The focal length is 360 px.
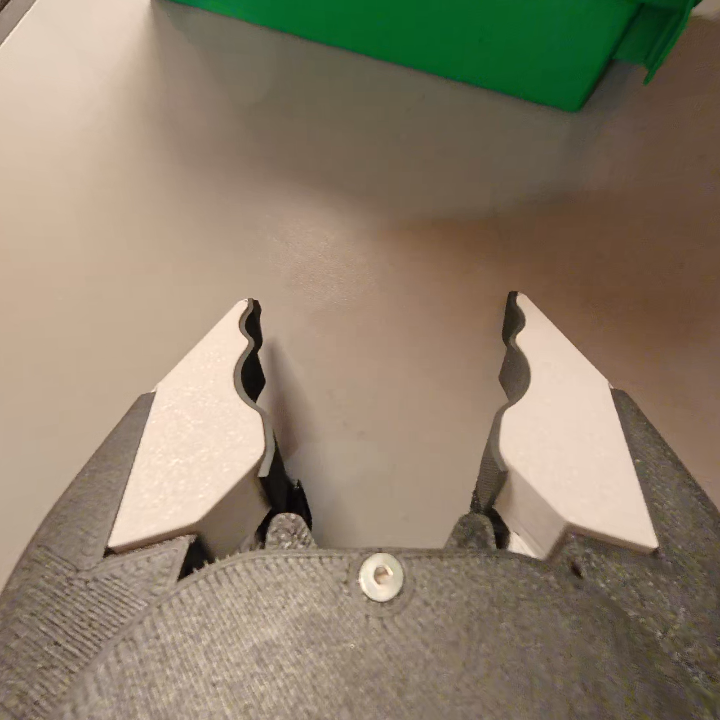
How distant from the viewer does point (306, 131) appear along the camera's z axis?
17.7cm

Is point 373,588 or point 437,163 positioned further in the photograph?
point 437,163

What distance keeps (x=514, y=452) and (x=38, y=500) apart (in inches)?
7.65

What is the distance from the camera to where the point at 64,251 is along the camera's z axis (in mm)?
189

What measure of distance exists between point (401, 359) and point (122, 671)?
117 millimetres

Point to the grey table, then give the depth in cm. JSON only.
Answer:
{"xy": [88, 205], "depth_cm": 19.2}

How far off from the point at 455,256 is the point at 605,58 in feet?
0.295

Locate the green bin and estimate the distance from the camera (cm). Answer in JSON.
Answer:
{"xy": [369, 8], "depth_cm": 15.0}

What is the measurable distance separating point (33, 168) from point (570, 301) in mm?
286

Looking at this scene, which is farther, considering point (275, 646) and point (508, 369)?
point (508, 369)

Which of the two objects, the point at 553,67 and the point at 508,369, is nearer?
the point at 508,369

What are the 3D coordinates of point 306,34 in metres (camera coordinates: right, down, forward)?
(-0.028, -0.177, 0.183)

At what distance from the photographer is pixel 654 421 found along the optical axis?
12.7 centimetres

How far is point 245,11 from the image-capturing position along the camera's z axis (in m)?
0.189

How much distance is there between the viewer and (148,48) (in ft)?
0.678

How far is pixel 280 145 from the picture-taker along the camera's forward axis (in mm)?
178

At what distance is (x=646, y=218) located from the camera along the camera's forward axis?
0.139 metres

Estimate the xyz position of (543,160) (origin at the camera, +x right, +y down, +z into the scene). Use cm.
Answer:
(8.4, -9.1, 15.2)

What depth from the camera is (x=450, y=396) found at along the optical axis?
0.468ft
